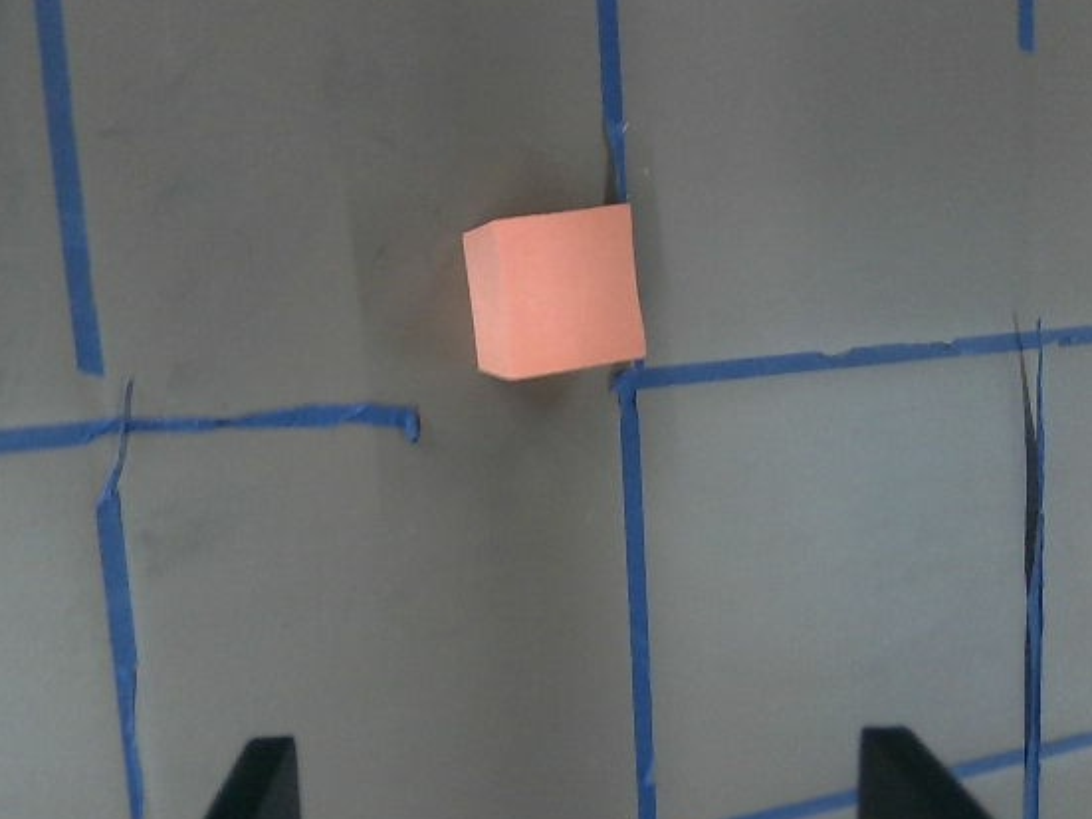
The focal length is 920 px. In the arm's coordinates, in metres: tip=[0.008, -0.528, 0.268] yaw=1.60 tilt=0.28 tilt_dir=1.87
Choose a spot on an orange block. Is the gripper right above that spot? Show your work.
Orange block: at (553, 298)
Where the gripper would land: (381, 534)
Offset right in the picture ≈ 0.063 m
Offset up in the picture ≈ 0.100 m
Picture right, in the arm's axes = (cos(yaw), sin(yaw)) = (cos(1.60), sin(1.60)) = (-0.029, 1.000)
Picture up, in the arm's axes = (-sin(yaw), cos(yaw)) = (-1.000, -0.029)
Move = offset right × picture right + offset up × picture up = 0.063 × (-0.029, 1.000) + 0.100 × (-1.000, -0.029) = (-0.102, 0.060) m
Goal = tip + move = (0.008, -0.528) + (-0.102, 0.060) = (-0.094, -0.468) m
Distance to move = √((-0.102)² + 0.060²) = 0.118 m
Lined up (within 0.02 m)? 0.118 ≥ 0.02, so no
